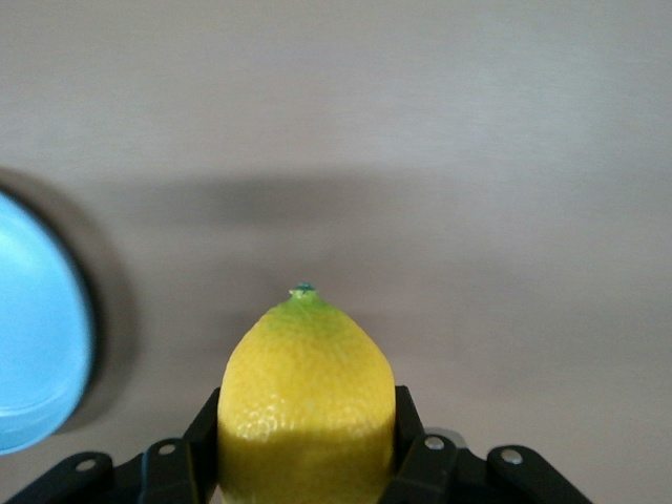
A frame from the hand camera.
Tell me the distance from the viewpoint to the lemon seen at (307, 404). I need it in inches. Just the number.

5

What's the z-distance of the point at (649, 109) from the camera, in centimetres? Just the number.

21

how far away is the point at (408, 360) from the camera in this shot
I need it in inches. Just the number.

10

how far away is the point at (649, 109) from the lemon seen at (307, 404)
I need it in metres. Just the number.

0.23

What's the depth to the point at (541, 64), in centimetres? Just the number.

21

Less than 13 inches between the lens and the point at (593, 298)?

Yes

